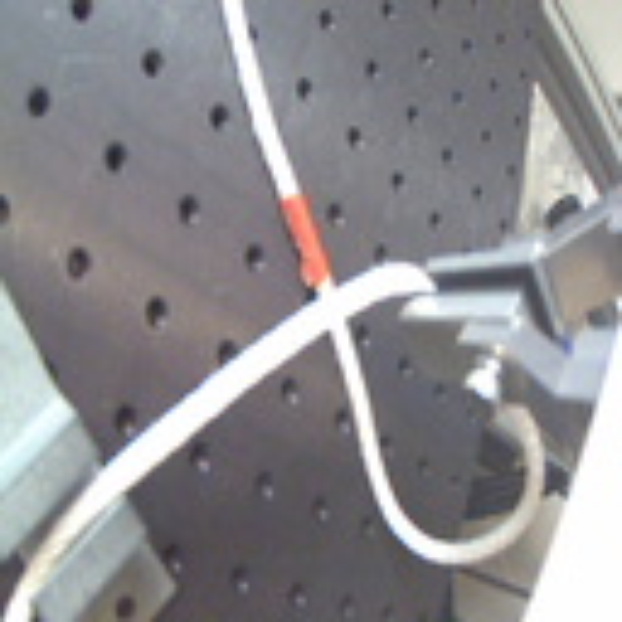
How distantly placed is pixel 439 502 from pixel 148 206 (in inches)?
5.94

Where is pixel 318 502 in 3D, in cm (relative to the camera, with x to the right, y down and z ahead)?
(0.1, 5.1, 17.8)

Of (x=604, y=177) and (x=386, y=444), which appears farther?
(x=604, y=177)

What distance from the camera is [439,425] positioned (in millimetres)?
211

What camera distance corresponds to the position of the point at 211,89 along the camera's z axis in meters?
0.149

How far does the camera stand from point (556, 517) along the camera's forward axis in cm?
85.0

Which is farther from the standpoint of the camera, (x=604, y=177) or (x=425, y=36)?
(x=604, y=177)

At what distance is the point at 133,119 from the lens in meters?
0.134

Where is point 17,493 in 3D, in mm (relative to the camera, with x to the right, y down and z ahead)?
(-62, 28, 91)

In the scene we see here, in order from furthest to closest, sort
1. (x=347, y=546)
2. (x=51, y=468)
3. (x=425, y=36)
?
(x=425, y=36) → (x=347, y=546) → (x=51, y=468)

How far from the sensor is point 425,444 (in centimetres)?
20.5

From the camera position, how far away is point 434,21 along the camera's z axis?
213 millimetres

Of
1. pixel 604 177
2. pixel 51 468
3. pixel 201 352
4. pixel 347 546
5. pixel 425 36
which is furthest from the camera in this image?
pixel 604 177

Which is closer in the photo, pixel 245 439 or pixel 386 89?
pixel 245 439

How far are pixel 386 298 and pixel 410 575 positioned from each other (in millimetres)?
88

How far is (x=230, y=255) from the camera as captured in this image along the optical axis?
6.03 inches

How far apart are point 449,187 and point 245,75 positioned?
0.336ft

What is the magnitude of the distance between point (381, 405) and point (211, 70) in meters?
0.108

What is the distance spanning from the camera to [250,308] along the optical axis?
15.7 centimetres

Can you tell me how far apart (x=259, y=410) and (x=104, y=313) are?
54 millimetres

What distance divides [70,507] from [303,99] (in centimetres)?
12.3

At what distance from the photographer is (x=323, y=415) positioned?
0.570ft

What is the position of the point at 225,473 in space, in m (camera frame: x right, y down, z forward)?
(-0.027, 0.036, 0.151)
